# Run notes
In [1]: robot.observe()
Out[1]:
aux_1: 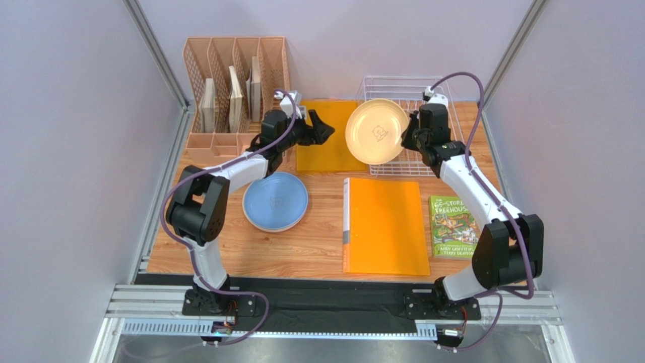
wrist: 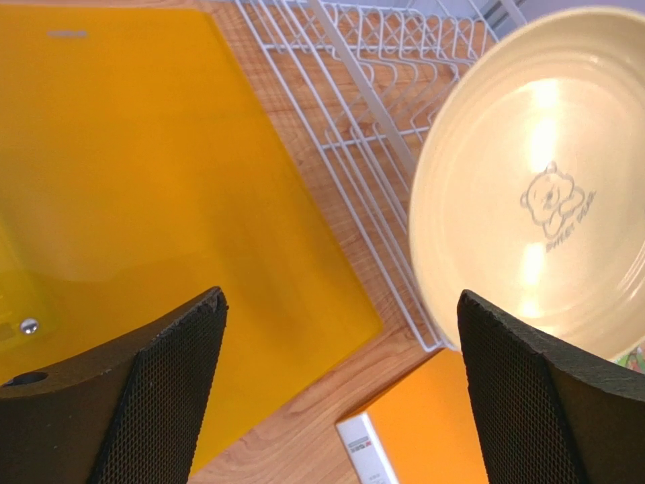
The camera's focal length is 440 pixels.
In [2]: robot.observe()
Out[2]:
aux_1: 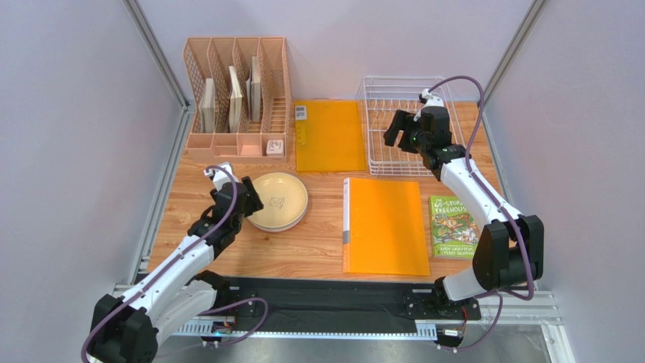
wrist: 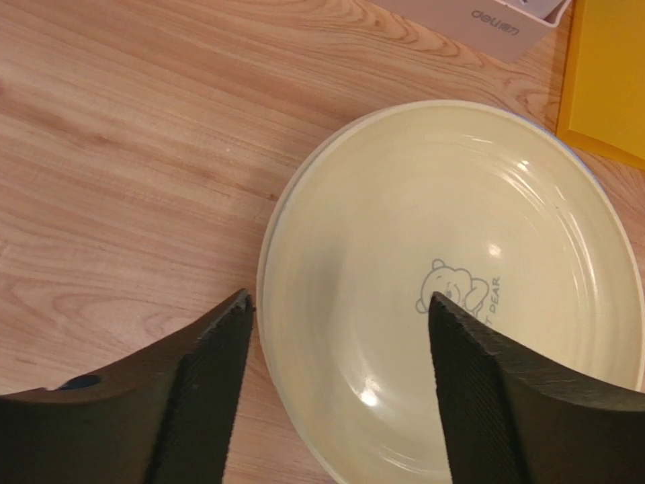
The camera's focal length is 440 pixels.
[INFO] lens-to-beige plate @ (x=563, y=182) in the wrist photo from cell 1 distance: 25.0 centimeters.
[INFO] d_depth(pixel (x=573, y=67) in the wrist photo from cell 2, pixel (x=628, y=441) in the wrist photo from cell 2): 23.1 centimeters.
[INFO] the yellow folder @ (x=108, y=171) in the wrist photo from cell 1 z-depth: 28.3 centimeters.
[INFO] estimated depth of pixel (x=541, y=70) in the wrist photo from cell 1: 22.5 centimeters.
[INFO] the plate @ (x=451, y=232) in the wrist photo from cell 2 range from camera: 24.1 centimeters.
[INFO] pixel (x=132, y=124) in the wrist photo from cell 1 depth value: 30.5 centimeters.
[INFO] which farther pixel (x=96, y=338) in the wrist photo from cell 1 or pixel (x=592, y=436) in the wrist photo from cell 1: Pixel (x=96, y=338) in the wrist photo from cell 1.
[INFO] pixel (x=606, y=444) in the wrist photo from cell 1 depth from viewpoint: 6.3 centimeters.
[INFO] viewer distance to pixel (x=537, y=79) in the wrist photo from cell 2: 28.8 centimeters.
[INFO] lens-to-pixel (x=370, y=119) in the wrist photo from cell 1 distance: 44.8 centimeters.
